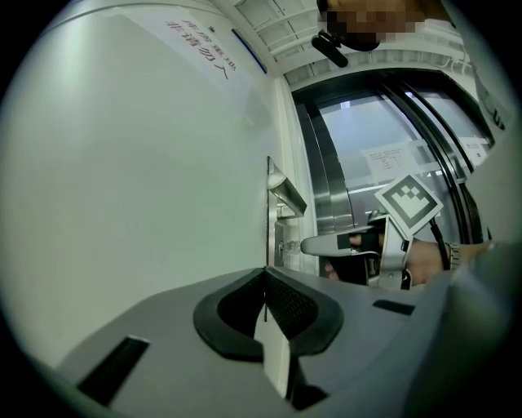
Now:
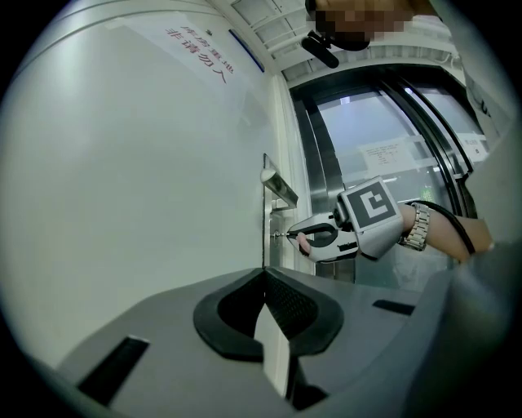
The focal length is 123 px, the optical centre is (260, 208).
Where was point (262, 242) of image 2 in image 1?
[266, 249]
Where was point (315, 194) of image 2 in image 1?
[318, 198]
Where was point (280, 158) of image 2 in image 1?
[283, 162]
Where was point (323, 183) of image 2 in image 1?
[326, 187]
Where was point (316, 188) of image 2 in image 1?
[319, 192]
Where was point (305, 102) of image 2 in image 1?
[307, 106]
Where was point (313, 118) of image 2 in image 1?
[315, 122]
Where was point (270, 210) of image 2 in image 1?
[275, 215]
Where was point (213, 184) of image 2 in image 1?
[212, 189]
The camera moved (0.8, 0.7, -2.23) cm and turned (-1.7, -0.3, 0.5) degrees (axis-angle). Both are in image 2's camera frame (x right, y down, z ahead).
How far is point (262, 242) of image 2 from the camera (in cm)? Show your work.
In image 1: (266, 249)
Lens distortion: small
With the camera's turn undone = (266, 249) rotated by (1.7, 0.3, -0.5) degrees = (267, 245)
Parallax in x = 267 − 262 = 5 px, too small to triangulate
Depth ≈ 23.2 cm
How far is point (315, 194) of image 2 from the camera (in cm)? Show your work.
In image 1: (318, 198)
Lens distortion: small
With the camera's turn undone = (318, 198) rotated by (1.7, 0.3, -0.5) degrees = (319, 194)
Parallax in x = 319 − 315 = 4 px, too small to triangulate
Depth ≈ 59.5 cm
